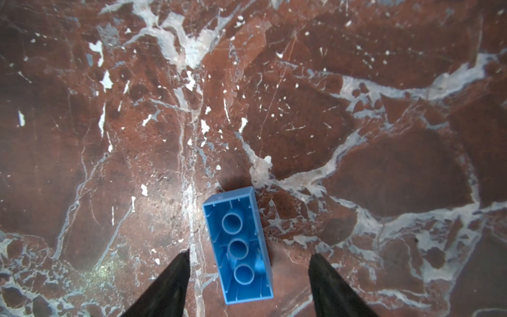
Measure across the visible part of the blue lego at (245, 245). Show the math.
Real span ≈ 3.4 cm
Endpoints: (214, 252), (265, 241)
Span in the image = √((265 − 214)² + (252 − 241)²) = 52 px
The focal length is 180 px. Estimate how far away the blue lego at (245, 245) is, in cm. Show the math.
Distance = focal length × real span ÷ span in the image = 180 × 3.4 ÷ 52 = 11.8 cm
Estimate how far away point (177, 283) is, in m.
0.08
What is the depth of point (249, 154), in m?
0.13
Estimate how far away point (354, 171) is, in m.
0.12
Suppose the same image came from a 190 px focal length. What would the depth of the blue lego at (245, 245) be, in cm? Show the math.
Distance = focal length × real span ÷ span in the image = 190 × 3.4 ÷ 52 = 12.4 cm
